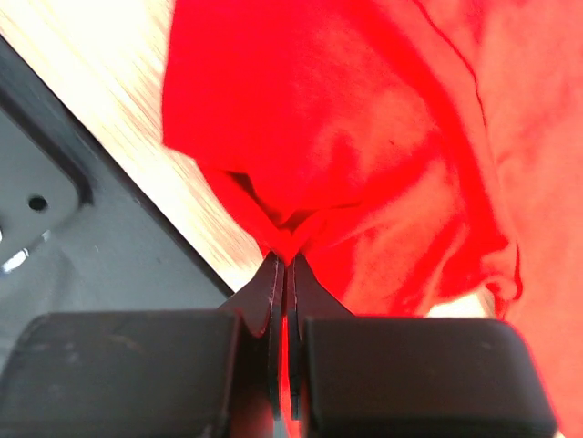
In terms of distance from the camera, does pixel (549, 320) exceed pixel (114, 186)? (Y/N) Y
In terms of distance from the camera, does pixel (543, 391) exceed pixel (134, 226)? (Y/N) N
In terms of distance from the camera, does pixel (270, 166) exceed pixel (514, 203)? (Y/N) N
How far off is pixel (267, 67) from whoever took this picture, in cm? 13 centimetres
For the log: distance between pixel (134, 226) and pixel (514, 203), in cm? 16 centimetres
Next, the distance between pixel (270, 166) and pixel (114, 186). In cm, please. 6 centimetres
